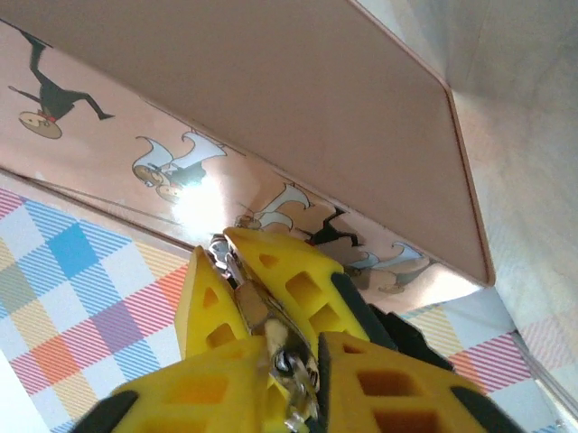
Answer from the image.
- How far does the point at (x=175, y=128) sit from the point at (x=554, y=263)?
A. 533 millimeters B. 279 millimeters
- B
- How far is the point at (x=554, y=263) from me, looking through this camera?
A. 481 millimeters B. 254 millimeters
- B
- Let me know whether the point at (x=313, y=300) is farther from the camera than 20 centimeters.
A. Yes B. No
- B
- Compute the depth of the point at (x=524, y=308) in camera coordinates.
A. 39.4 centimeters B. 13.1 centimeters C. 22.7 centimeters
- A
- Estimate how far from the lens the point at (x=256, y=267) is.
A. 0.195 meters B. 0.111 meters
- B
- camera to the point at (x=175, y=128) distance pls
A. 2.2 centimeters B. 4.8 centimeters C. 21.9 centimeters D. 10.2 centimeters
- D
